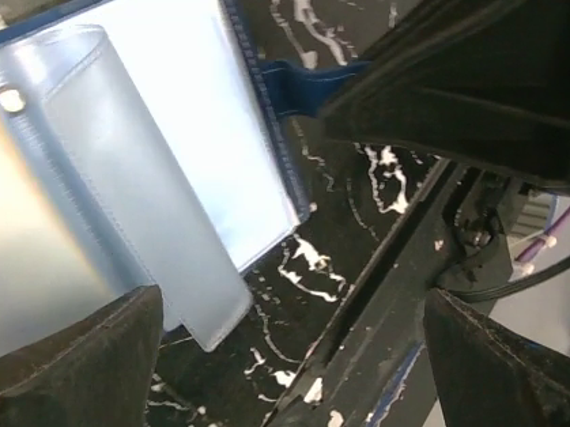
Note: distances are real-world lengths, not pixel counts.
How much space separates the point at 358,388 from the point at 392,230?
0.287ft

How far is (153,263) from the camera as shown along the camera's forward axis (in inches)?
6.35

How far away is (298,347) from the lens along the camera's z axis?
0.238 meters

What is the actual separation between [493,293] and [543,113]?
20.1cm

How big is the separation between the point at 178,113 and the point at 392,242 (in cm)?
15.2

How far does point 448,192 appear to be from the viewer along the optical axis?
30.7cm

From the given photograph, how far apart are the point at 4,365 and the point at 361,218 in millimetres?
186

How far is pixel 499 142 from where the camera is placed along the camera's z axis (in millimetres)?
160

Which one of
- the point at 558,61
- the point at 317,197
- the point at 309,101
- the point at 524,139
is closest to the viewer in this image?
the point at 558,61

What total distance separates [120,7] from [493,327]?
0.124 metres

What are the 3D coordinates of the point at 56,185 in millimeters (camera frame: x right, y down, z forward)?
(-61, -7, 143)

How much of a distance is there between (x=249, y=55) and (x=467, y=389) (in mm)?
125

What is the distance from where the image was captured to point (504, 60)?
14.0 cm

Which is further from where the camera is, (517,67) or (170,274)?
(170,274)

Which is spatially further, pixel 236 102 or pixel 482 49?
pixel 236 102

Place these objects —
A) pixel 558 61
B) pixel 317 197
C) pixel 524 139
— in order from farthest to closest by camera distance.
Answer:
1. pixel 317 197
2. pixel 524 139
3. pixel 558 61

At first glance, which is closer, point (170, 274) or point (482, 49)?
point (482, 49)

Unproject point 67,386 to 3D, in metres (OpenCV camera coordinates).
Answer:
(-0.036, 0.029, 0.087)

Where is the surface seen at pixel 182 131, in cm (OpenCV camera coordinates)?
(-3.1, -2.5, 16.4)

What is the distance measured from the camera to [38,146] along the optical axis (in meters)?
0.138

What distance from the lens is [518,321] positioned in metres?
0.427

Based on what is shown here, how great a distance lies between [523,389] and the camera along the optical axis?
0.265 feet

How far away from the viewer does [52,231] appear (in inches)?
5.68
